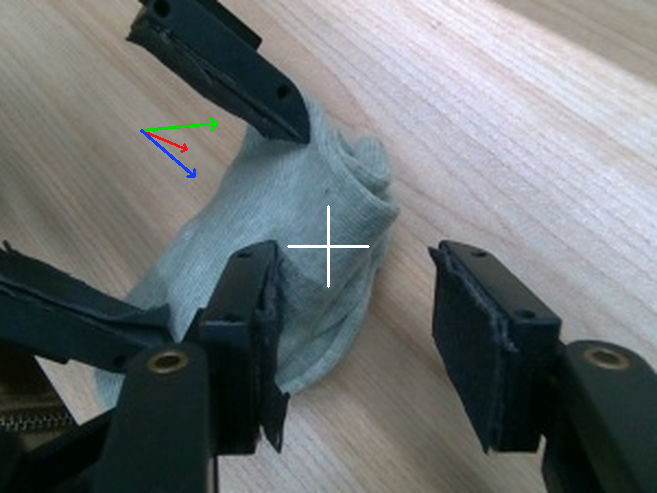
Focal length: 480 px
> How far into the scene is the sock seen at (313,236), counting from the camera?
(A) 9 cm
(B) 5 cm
(A)
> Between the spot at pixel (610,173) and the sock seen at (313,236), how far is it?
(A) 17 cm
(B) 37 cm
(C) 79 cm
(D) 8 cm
(D)
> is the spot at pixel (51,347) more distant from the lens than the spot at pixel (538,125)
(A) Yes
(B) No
(B)
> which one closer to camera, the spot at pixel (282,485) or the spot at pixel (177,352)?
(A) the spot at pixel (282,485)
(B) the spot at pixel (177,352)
(B)
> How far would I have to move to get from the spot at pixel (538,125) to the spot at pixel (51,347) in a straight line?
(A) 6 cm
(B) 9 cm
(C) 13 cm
(C)
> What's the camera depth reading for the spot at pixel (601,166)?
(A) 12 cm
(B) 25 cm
(A)
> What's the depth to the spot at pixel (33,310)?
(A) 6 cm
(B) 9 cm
(B)
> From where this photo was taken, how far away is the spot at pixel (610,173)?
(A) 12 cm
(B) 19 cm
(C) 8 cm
(A)
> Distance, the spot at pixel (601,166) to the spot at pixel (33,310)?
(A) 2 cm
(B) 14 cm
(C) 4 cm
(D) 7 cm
(B)
